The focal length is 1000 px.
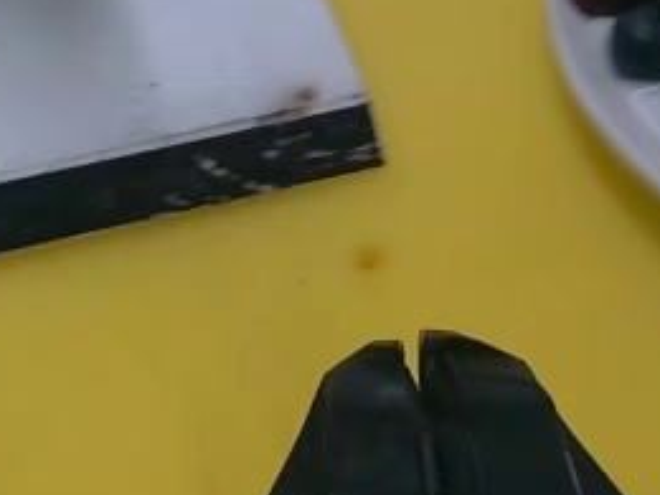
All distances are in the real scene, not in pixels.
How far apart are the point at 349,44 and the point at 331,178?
3.1cm

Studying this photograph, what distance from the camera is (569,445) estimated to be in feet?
0.244

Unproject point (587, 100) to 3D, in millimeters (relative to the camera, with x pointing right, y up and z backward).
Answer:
(42, 24, -160)

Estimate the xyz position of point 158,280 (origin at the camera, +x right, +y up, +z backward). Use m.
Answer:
(-0.027, -0.005, -0.154)

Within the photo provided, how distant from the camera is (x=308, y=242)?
157mm

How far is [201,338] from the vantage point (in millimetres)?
147

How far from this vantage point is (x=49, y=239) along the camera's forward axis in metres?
0.158

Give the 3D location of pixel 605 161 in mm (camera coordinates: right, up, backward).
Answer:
(46, 15, -167)

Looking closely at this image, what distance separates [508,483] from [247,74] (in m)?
0.116

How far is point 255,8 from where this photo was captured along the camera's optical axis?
0.183 meters

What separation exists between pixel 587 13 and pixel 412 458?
118 millimetres

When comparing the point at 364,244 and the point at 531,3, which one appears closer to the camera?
the point at 364,244

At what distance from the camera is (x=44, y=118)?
16.7 centimetres

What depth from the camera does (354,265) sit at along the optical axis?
0.155 meters

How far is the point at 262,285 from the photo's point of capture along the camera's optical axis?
0.153 meters

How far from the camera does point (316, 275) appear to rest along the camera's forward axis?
15.4cm

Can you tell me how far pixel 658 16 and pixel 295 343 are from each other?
80mm
